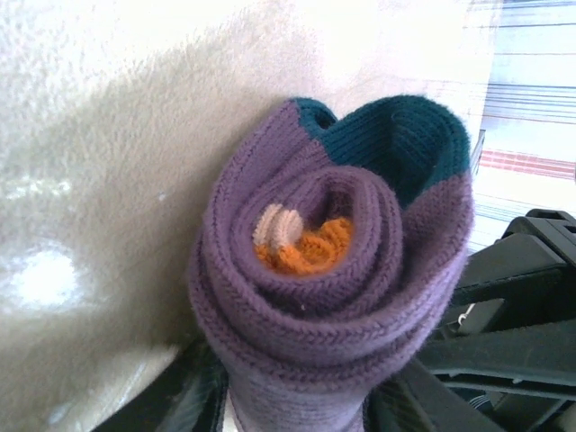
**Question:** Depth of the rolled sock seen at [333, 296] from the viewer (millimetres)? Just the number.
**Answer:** 60

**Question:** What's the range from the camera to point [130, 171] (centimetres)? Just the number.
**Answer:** 6.2

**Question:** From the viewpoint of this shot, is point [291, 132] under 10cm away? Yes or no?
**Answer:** Yes

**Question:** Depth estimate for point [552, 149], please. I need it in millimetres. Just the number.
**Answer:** 484

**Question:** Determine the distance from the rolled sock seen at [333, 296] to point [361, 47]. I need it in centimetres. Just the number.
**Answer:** 9.9

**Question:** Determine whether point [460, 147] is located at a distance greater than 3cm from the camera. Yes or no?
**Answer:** Yes

